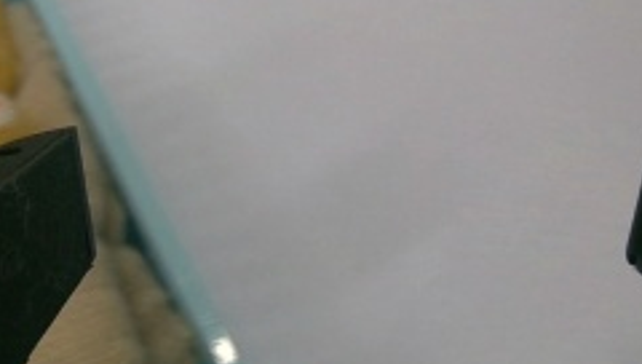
Tell me the distance from the viewpoint to the spot at pixel 496,129. Measure in mm. Reply in plain English.
Answer: The spot at pixel 496,129 appears at a camera distance of 259 mm.
Estimate the distance between the camera and the spot at pixel 308,247. Measure in mm. Reply in plain English.
Answer: The estimated depth of the spot at pixel 308,247 from the camera is 227 mm.
Can you estimate how far the spot at pixel 175,325 is from the spot at pixel 308,247? Measure in mm. Reply in plain English.
Answer: The real-world distance between the spot at pixel 308,247 and the spot at pixel 175,325 is approximately 63 mm.
How long would a straight line from the spot at pixel 266,183 to the spot at pixel 496,129 be? Measure in mm. Reply in plain English.
Answer: Measured point to point, the spot at pixel 266,183 and the spot at pixel 496,129 are 105 mm apart.
what depth is the spot at pixel 266,183 at
Measure in mm. Reply in plain English.
Answer: In this image, the depth of the spot at pixel 266,183 is roughly 240 mm.
